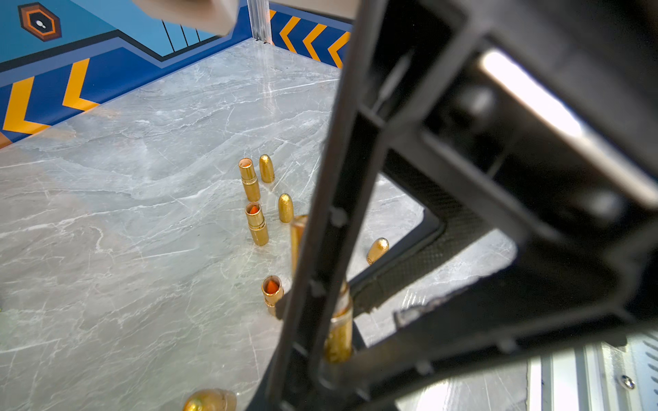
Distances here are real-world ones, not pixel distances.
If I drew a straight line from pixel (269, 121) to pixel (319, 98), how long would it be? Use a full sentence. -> Pixel (269, 121) and pixel (319, 98) sit about 4.8 inches from each other.
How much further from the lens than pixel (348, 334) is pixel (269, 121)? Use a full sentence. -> Pixel (269, 121) is farther from the camera than pixel (348, 334) by 13.9 inches.
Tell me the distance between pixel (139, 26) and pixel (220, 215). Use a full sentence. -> Going straight from pixel (139, 26) to pixel (220, 215) covers 17.5 inches.
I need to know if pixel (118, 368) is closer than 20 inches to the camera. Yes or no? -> Yes
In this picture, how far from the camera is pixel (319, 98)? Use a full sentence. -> Pixel (319, 98) sits 18.6 inches from the camera.
